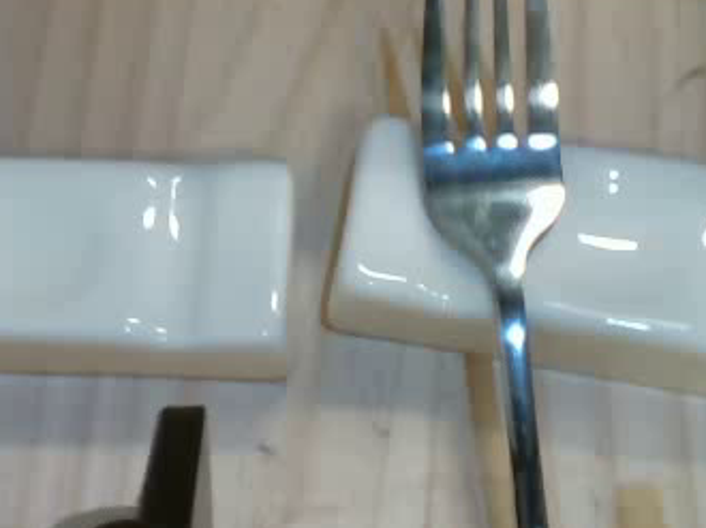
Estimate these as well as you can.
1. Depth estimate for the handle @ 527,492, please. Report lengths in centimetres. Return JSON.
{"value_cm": 25.1}
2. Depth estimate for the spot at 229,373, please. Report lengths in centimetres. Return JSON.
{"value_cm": 26.3}
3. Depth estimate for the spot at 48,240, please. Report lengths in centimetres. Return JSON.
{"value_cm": 25.8}
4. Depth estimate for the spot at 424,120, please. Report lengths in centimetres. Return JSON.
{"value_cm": 25.6}
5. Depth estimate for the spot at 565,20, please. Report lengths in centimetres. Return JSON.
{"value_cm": 29.1}
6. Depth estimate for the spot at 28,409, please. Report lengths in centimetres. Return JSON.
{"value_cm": 26.8}
